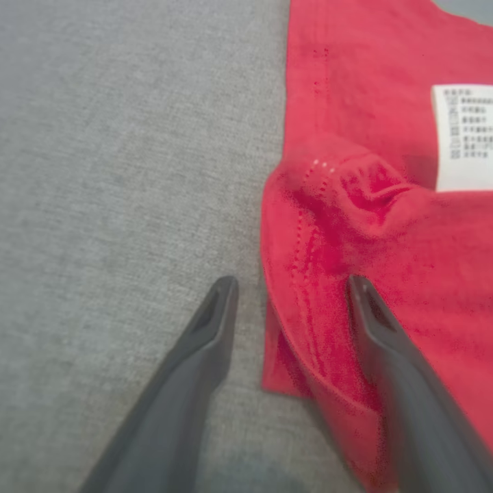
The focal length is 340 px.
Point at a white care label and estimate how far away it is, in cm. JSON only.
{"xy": [470, 105], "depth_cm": 10.3}
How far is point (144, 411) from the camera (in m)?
0.062
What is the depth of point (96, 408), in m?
0.080
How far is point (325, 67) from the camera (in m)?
0.147
